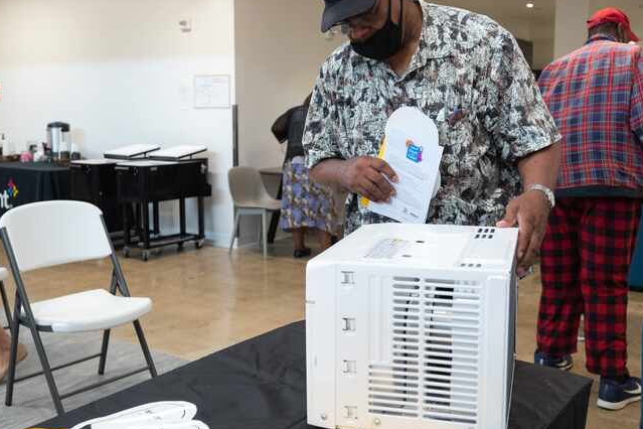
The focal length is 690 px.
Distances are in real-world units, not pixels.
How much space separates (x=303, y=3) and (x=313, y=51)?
51 cm

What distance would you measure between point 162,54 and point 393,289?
6.06 metres

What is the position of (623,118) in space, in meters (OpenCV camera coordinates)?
(1.21, -0.39, 2.82)

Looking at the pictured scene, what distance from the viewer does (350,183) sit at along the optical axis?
55.8 inches

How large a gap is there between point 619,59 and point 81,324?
233 cm

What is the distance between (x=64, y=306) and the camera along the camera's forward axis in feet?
8.80

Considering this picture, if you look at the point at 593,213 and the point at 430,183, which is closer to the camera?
the point at 430,183

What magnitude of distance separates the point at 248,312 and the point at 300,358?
115 inches

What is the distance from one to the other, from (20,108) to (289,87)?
322 cm

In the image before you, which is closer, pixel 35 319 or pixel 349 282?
pixel 349 282

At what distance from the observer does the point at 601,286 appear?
2.91m

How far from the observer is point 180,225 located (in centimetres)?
642

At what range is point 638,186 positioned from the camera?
2828 millimetres

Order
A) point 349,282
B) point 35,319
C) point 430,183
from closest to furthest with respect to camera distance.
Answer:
point 349,282 < point 430,183 < point 35,319

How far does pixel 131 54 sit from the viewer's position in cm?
677

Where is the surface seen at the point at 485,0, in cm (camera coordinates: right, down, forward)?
(228, -298, 966)

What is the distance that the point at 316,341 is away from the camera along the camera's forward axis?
1015mm

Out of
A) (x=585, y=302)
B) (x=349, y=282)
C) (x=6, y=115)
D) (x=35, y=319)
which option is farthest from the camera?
(x=6, y=115)

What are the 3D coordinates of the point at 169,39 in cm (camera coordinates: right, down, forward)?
(-145, -167, 649)

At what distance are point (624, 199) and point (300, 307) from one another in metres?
2.20

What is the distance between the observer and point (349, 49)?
4.95ft

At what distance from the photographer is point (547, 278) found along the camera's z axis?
3.08m

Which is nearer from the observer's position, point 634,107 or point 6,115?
point 634,107
